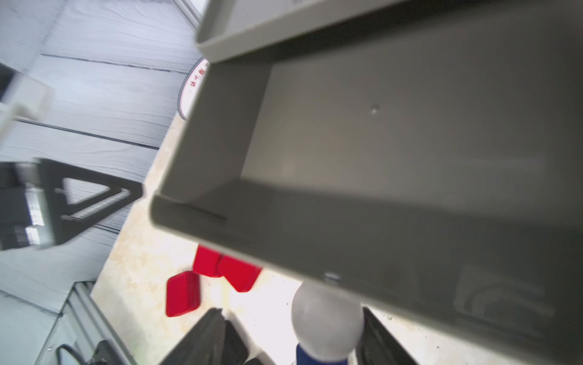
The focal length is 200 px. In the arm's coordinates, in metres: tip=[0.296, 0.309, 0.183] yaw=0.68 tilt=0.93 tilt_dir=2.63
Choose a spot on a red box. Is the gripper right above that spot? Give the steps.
Red box: at (183, 285)
Where the gripper would land: (355, 293)
Gap right in the image ≈ -0.267 m
Gap up in the image ≈ 0.005 m
Image right, in the arm's axes = (cos(yaw), sin(yaw)) = (cos(0.68), sin(0.68)) = (0.778, 0.629)
Image up, in the arm's axes = (-sin(yaw), cos(yaw)) = (-0.629, 0.778)
Move = gap right · image right + gap up · image up = -0.267 · (0.778, 0.629) + 0.005 · (-0.629, 0.778) = (-0.211, -0.164) m
Target = tip + move = (0.296, 0.309) + (-0.211, -0.164) = (0.085, 0.145) m
Length of the move = √((-0.211)² + (-0.164)²) = 0.267 m
Lined up (within 0.02 m)? 0.267 ≥ 0.02, so no
